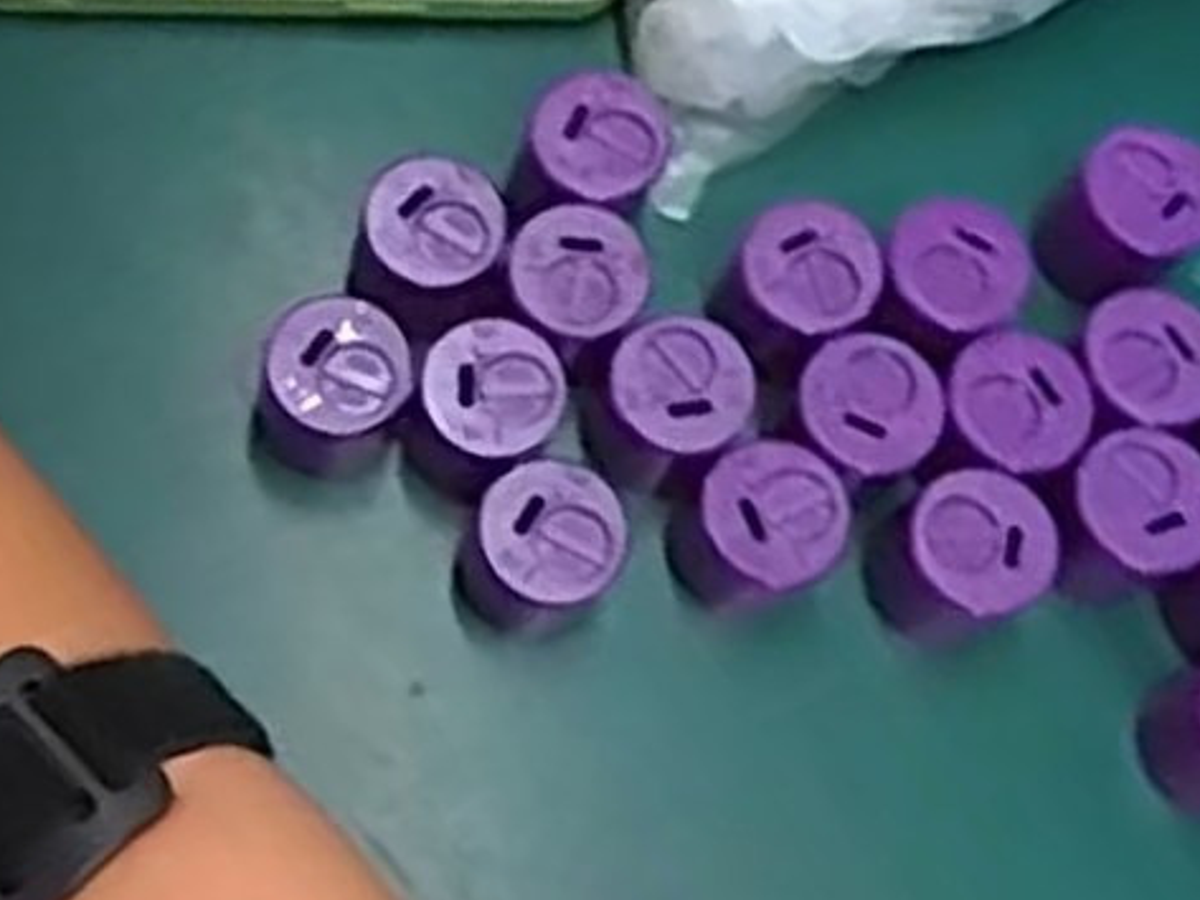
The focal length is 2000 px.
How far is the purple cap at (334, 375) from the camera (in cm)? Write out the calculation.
Endpoints: (335, 293), (334, 478)
Real span ≈ 3.7 cm
Apparent span = sqrt((335 - 334)^2 + (478 - 293)^2) = 185 px
Distance from the camera = focal length * real span / apparent span = 2000 * 3.7 / 185 = 40.0 cm
